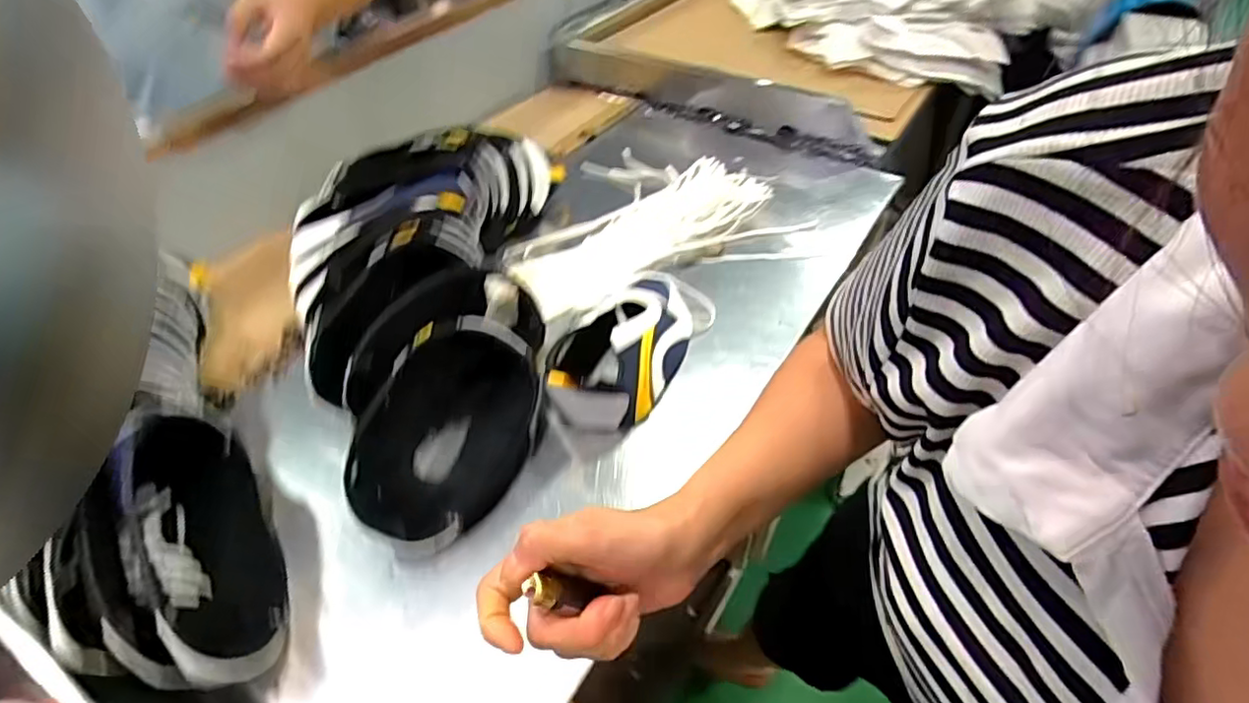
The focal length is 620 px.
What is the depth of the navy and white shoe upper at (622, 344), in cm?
66.9
